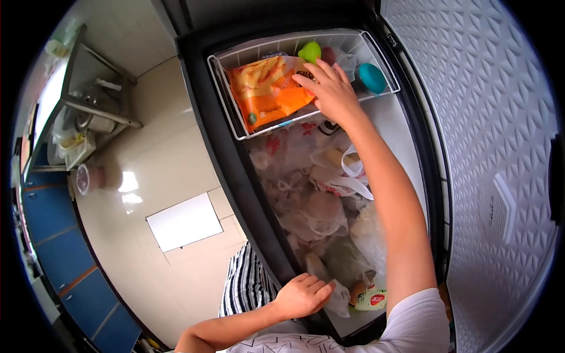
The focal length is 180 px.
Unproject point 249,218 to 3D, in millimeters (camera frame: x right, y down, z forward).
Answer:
(-64, 67, 300)

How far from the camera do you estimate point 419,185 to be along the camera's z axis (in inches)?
17.39

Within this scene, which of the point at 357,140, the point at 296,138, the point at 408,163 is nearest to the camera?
the point at 357,140

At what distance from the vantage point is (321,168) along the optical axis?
2.193 ft

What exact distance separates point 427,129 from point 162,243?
146.0cm

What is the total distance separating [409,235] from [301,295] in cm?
21.3

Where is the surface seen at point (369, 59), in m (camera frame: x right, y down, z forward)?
(0.232, -0.341, 0.393)

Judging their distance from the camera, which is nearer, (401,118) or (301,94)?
(301,94)

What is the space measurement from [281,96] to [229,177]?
0.20 meters

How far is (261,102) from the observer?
1.100ft

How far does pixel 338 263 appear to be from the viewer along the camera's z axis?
0.61m

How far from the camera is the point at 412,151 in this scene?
421mm

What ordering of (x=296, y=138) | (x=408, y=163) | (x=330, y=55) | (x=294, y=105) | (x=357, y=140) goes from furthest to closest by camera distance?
(x=296, y=138), (x=408, y=163), (x=330, y=55), (x=294, y=105), (x=357, y=140)

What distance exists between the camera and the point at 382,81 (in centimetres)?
37.5

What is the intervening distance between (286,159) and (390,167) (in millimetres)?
429

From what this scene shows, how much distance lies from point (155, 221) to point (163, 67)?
99.5 cm

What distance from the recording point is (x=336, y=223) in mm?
553

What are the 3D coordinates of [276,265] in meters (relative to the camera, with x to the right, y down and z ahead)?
(-0.020, 0.164, 0.318)

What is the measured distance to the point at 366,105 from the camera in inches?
19.61

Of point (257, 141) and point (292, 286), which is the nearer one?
point (292, 286)

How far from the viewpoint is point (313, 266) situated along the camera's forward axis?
61.3 cm

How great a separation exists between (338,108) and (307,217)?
0.39 meters

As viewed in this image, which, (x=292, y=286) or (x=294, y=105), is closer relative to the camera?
(x=292, y=286)
